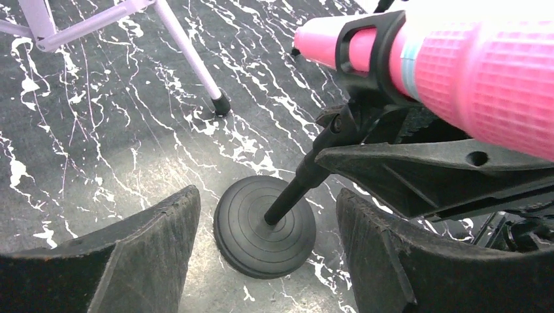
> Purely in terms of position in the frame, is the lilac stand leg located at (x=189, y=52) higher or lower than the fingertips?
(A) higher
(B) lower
A
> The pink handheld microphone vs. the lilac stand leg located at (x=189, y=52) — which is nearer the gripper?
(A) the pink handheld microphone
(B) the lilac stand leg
A
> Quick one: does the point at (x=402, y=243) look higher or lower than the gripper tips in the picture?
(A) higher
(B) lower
B
